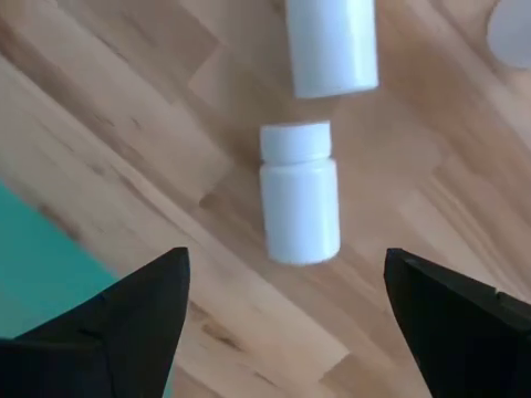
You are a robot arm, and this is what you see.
Taken left-right from the claw, the white cap at (294,143) is located 6 millimeters to the right.
The side offset from the fingertips to the bottle at (298,173) works out to 8 millimeters to the right.
Seen from the wrist camera, the bottle at (298,173) sits off the gripper axis vertically, at 7 millimeters up.
Along the gripper's pointing direction, the bottle at (298,173) lies ahead of the fingertips by 71 millimeters.
Looking through the camera, the white cap at (294,143) is about 170 millimeters away.
